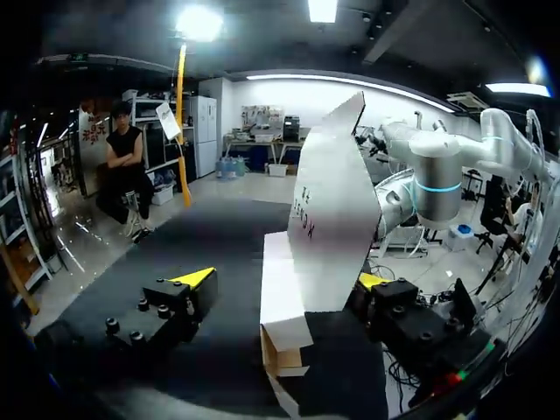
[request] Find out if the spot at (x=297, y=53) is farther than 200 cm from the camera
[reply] Yep
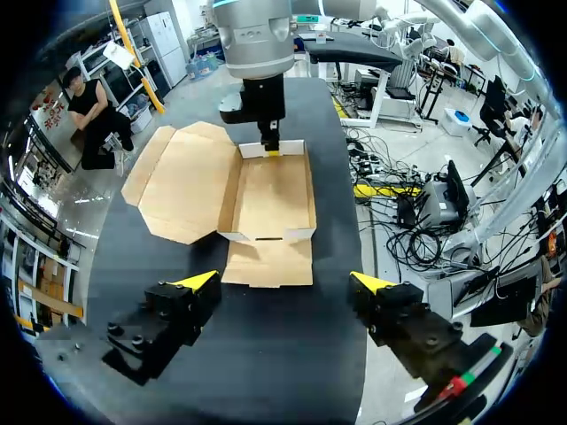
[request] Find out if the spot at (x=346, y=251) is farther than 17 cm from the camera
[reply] Yep
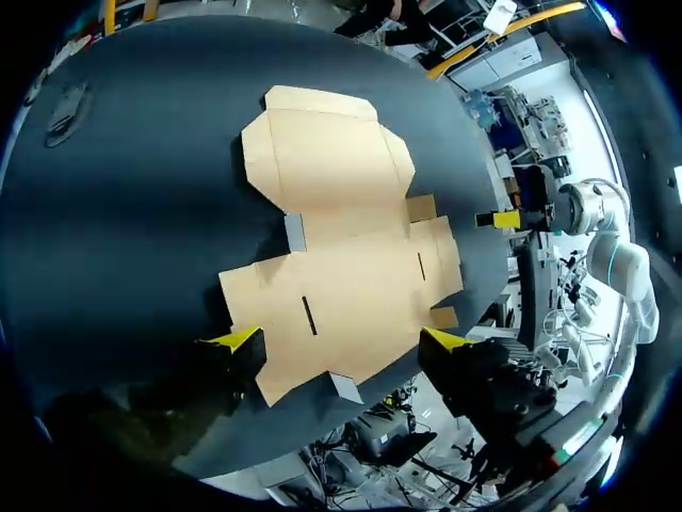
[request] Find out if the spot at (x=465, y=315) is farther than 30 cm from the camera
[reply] Yep
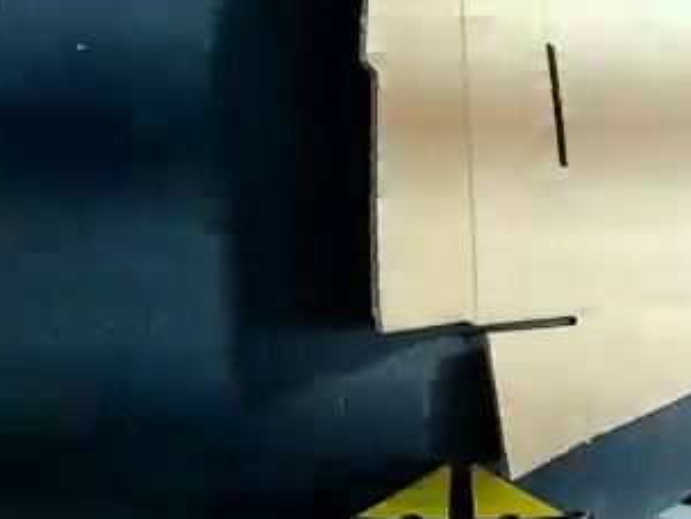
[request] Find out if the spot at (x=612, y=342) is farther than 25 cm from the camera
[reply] Nope
